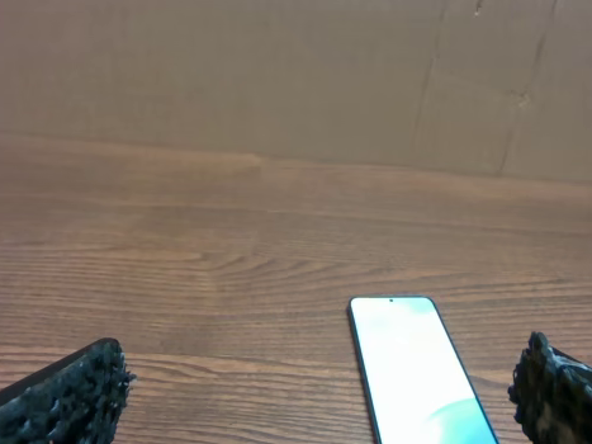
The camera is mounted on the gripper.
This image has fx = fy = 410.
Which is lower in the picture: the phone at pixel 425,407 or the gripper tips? The phone at pixel 425,407
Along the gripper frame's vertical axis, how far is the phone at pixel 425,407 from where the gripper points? Down 159 mm
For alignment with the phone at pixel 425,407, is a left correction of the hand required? No
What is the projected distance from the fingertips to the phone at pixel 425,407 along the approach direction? 117 mm
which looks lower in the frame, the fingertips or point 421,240 The fingertips
